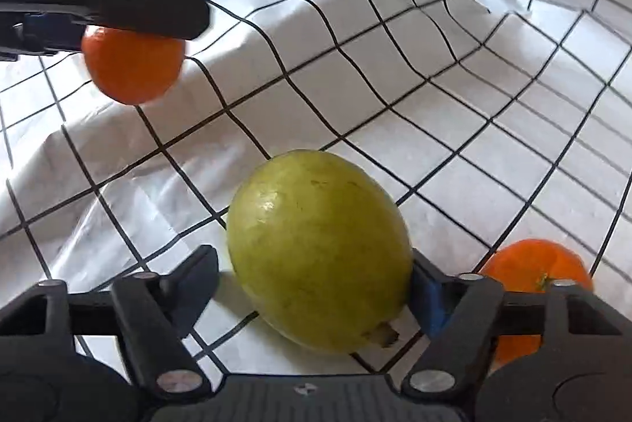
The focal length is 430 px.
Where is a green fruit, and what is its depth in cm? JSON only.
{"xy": [317, 250], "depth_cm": 10.4}
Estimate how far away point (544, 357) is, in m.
0.055
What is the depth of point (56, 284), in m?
0.081
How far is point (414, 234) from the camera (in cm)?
18.1
